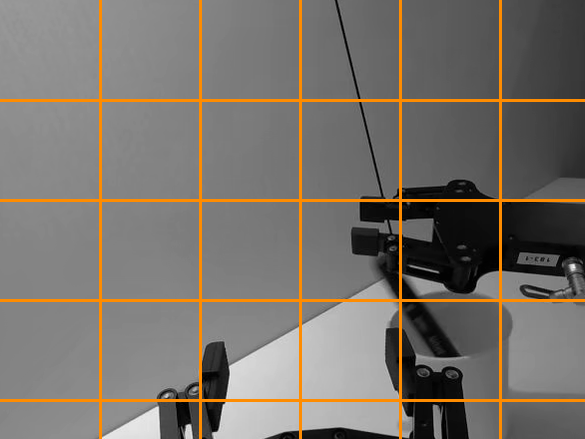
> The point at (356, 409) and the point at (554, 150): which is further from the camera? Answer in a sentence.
Out of the point at (356, 409) and the point at (554, 150), the one further from the camera is the point at (554, 150).
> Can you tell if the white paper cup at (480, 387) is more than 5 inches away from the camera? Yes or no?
yes
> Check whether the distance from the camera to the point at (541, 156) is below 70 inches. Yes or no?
yes
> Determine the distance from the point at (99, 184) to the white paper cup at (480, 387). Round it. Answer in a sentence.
Taking depth into account, the point at (99, 184) and the white paper cup at (480, 387) are 15 inches apart.
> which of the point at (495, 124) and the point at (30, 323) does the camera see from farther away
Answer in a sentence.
Of the point at (495, 124) and the point at (30, 323), the one sitting further away is the point at (495, 124).
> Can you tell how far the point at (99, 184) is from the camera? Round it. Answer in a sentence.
The camera is separated from the point at (99, 184) by 16 inches.
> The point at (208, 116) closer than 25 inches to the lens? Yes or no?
yes
